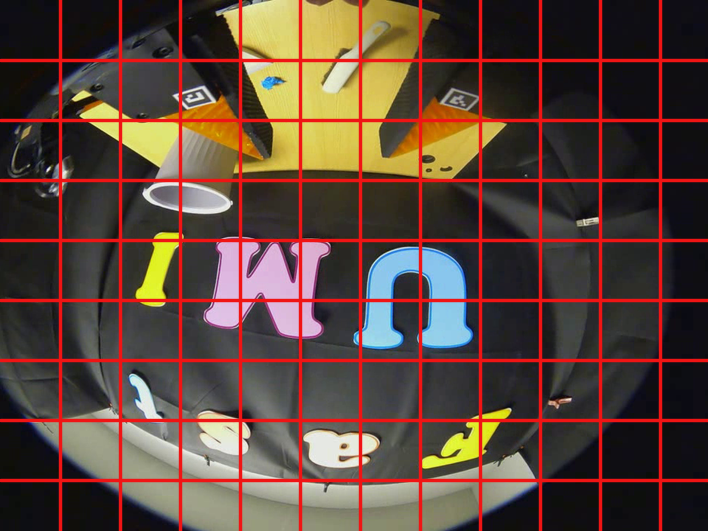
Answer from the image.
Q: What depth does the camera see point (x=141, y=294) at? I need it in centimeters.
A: roughly 59.9 cm
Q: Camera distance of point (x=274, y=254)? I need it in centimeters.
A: roughly 64.6 cm
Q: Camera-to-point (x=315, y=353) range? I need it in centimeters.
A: roughly 60.5 cm
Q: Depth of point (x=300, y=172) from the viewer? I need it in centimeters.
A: roughly 72.2 cm
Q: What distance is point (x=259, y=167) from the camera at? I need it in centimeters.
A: roughly 73.1 cm
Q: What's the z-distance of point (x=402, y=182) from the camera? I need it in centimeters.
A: roughly 72.0 cm
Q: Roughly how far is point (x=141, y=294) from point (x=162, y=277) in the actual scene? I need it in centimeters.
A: roughly 13.8 cm
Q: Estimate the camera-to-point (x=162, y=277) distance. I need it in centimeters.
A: roughly 62.0 cm
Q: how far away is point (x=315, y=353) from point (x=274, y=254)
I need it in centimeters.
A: roughly 33.9 cm
